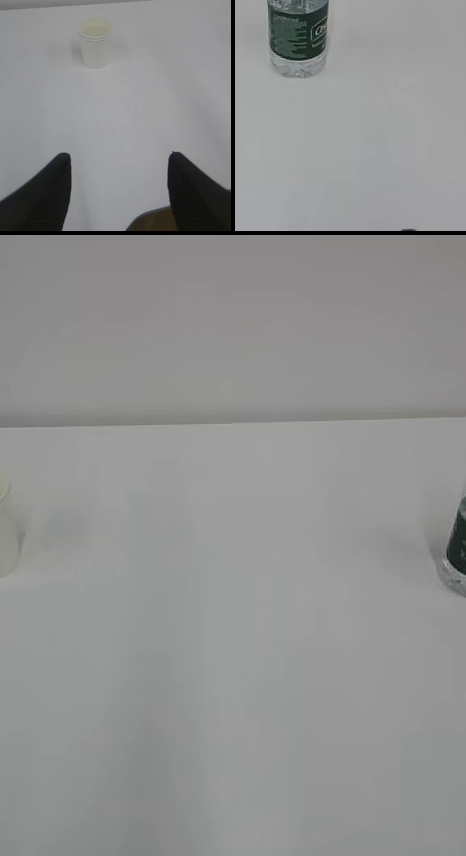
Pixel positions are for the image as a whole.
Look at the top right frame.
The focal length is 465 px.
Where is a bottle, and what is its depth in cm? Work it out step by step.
Location: (297, 13)
Opposite edges: (267, 7), (328, 7)
Size in the image = 328 − 267 = 61 px
Actual size ≈ 5.6 cm
Distance = focal length × actual size / size in the image = 465 × 5.6 / 61 = 42.7 cm
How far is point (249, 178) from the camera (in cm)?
40.6
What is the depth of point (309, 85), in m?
0.479
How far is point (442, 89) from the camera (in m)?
0.473
